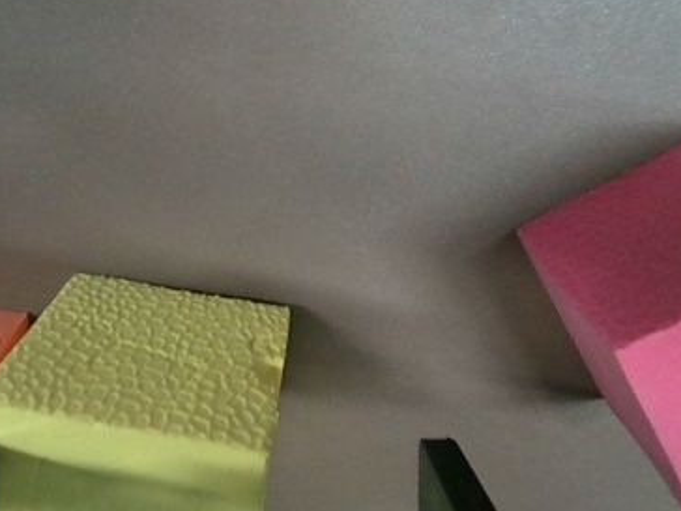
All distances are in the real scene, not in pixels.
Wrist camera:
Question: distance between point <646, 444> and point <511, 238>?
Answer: 5.6 cm

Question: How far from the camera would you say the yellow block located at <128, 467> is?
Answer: 13.4 cm

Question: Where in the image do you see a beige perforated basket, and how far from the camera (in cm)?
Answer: I don't see any beige perforated basket in this image.

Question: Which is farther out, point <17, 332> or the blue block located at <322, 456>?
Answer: The camera can't see the blue block from here.

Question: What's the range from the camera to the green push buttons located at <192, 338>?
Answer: This photo doesn't show any green push buttons.

